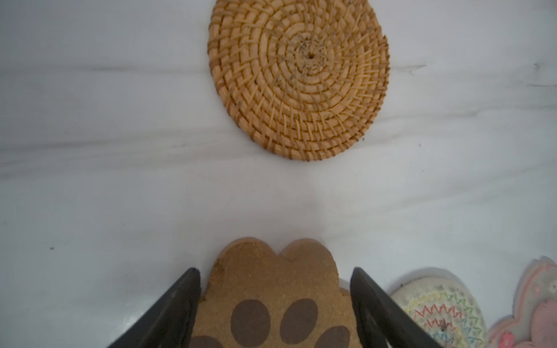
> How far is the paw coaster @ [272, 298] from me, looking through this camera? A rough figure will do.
Looks like 10 centimeters.
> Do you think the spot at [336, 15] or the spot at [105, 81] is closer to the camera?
Going with the spot at [105, 81].
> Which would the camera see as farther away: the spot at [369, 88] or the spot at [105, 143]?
The spot at [369, 88] is deeper.
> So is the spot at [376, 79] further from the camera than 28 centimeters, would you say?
no
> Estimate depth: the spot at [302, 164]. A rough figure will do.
Maybe 11 centimeters.
